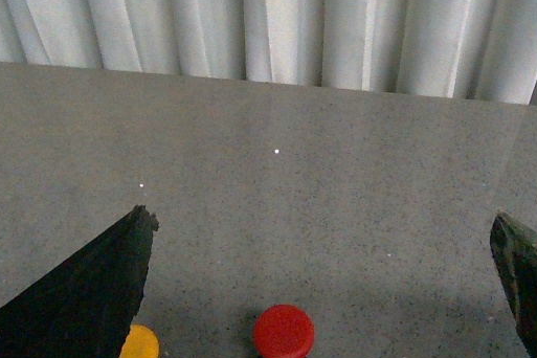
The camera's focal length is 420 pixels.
- sideways and vertical correction to aim the gripper at the yellow button @ (139, 352) in m? Digits only. Use signs: + is left and down.
= (0.092, 0.165)
- What three-part shift, in the hand's frame, reaches the red button @ (283, 334) in m? Digits only. Positive means left and down and forward.
= (0.007, 0.160, 0.079)
- What's the camera's distance to the yellow button @ (139, 352) in m? Digits only.
= 0.246
